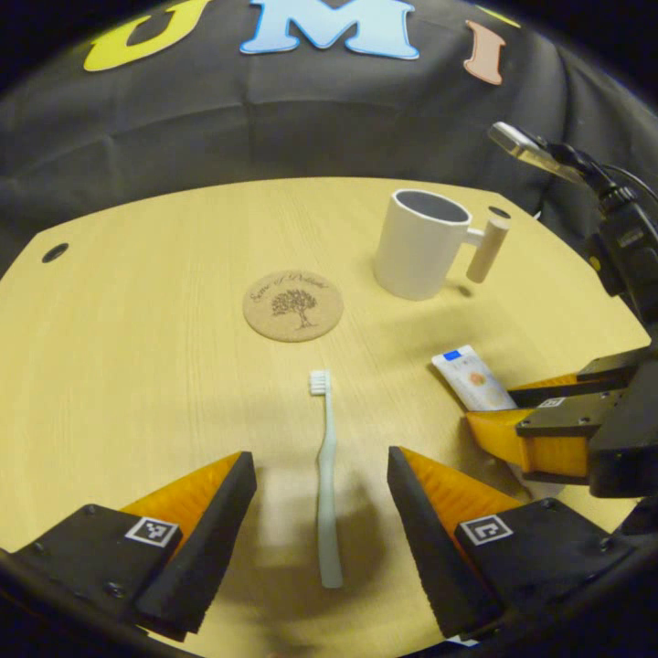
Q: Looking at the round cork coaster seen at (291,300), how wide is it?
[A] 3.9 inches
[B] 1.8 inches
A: A
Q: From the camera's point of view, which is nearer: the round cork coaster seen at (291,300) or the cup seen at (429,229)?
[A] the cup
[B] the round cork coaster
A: A
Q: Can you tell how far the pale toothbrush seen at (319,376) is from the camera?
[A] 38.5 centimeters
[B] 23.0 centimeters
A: B
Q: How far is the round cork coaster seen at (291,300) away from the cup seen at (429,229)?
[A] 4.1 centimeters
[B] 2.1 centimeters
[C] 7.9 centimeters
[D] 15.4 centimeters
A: D
